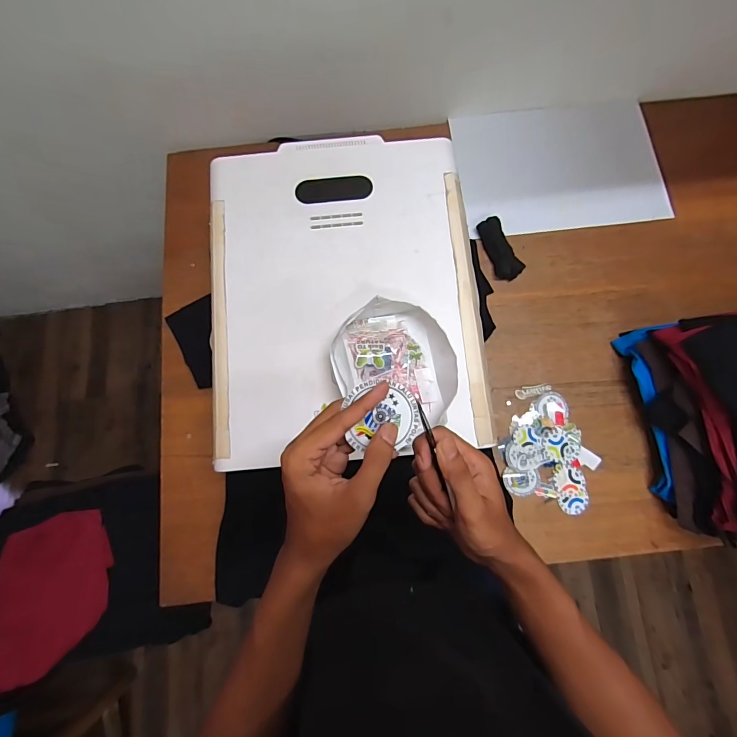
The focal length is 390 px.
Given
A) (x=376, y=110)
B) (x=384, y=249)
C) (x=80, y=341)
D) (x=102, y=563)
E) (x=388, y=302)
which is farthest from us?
(x=80, y=341)

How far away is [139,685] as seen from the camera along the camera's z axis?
1329 mm

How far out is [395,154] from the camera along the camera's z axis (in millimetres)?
622

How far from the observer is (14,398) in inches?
61.68

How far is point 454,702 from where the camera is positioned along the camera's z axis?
0.36 meters

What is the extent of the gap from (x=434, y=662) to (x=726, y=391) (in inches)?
21.77

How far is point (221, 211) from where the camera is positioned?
2.061ft

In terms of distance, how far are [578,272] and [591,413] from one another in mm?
278

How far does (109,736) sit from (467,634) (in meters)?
1.43

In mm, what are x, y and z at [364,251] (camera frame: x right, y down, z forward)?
(-6, -182, 610)

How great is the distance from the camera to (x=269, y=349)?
581 mm

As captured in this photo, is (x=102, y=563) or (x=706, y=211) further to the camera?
(x=102, y=563)

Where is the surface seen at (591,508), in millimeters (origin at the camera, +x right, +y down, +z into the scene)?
(392, 246, 686)

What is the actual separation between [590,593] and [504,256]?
126.3 cm

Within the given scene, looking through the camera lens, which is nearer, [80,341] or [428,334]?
[428,334]

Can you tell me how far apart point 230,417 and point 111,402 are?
1.29 meters

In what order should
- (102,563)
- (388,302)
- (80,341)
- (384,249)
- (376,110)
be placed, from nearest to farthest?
(388,302)
(384,249)
(102,563)
(376,110)
(80,341)

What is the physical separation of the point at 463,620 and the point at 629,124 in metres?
1.01

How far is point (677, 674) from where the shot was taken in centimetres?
130.6

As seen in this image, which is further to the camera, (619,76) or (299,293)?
(619,76)

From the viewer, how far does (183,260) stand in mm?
801

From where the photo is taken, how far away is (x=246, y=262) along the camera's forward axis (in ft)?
1.99

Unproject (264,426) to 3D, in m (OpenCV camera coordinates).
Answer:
(-0.149, 0.082, 0.560)
